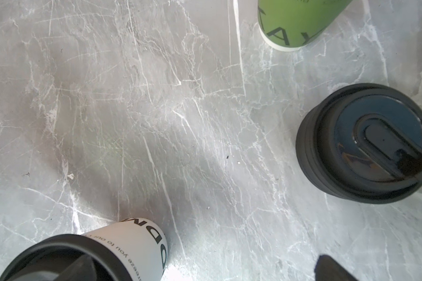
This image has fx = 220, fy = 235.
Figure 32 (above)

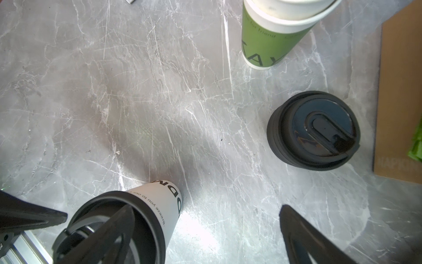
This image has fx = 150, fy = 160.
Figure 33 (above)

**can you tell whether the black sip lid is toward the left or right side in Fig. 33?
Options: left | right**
right

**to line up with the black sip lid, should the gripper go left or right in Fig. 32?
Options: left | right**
right

